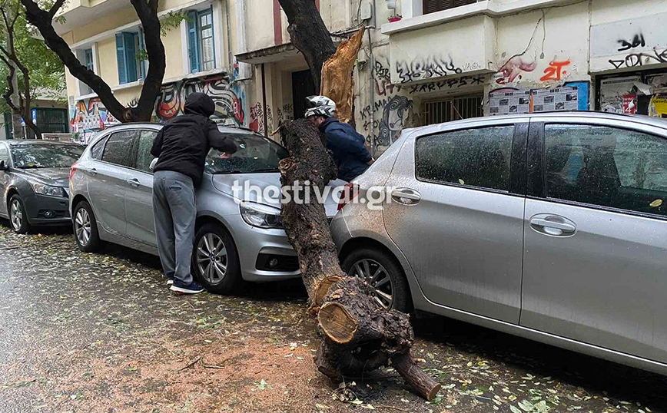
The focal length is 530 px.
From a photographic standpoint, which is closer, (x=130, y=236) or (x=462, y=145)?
(x=462, y=145)

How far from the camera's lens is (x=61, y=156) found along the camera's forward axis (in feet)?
31.8

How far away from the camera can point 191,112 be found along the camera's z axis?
549 centimetres

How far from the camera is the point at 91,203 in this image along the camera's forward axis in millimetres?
6777

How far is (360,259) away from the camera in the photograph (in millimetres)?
4285

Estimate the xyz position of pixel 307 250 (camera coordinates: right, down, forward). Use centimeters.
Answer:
(-21, 36, 429)

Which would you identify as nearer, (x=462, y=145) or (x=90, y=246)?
(x=462, y=145)

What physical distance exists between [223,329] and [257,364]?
758 mm

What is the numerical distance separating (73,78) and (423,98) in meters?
15.5

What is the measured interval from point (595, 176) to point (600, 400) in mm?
1365

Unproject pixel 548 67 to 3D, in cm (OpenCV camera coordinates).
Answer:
(336, -218, 825)

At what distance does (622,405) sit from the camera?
10.3 feet

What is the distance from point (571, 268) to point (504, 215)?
52 centimetres

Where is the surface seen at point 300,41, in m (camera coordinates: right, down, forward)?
(-0.44, -2.24, 7.16)

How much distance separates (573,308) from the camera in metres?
3.17

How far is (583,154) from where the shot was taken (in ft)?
10.9

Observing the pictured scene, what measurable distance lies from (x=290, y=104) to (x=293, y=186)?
29.6 ft

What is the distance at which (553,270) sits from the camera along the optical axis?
323 cm

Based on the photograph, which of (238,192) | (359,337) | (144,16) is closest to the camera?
(359,337)

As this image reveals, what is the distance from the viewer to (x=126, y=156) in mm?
6391

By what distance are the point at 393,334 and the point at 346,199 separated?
1.53 m

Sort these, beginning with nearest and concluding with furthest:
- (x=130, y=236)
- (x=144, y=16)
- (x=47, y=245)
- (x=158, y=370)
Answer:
(x=158, y=370) → (x=130, y=236) → (x=47, y=245) → (x=144, y=16)

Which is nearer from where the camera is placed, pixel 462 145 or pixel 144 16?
pixel 462 145
